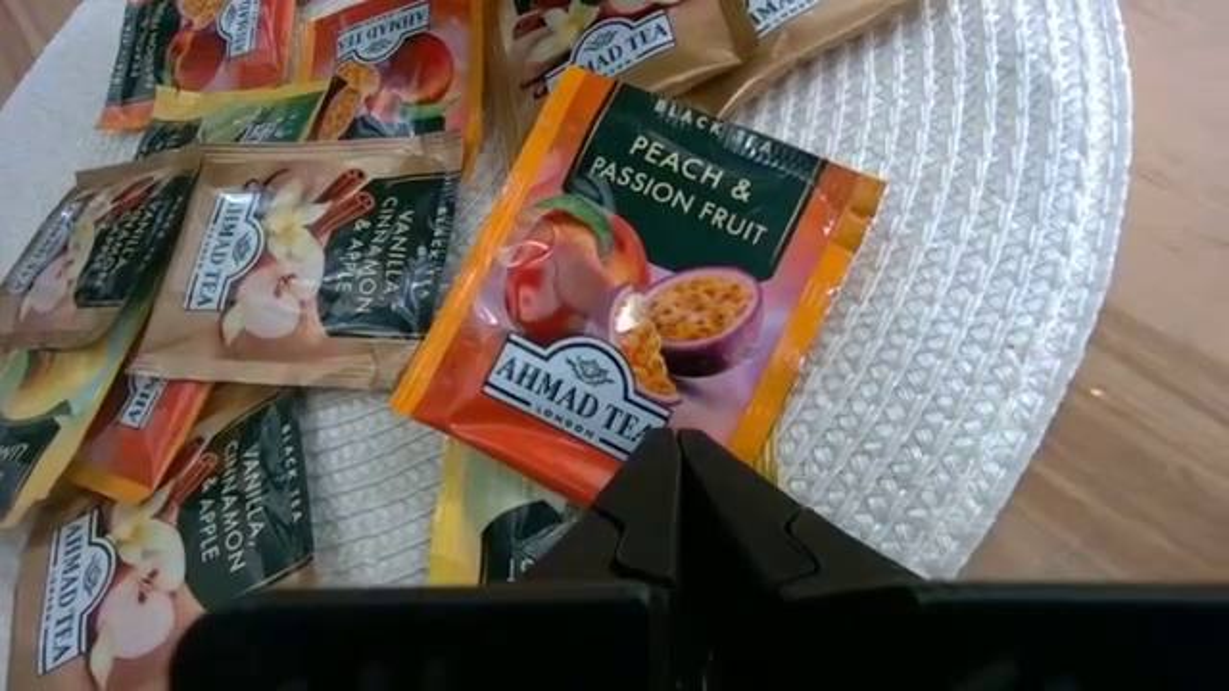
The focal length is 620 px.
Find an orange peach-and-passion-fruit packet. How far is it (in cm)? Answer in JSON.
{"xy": [650, 277], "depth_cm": 10.8}
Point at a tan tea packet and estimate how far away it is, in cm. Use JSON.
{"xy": [300, 286], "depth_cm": 14.5}
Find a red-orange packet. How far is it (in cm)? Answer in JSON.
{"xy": [198, 45], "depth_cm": 20.6}
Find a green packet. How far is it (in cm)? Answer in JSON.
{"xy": [262, 116], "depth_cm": 18.1}
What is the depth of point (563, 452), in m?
0.109
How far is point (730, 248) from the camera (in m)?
0.107
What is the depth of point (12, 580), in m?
0.139
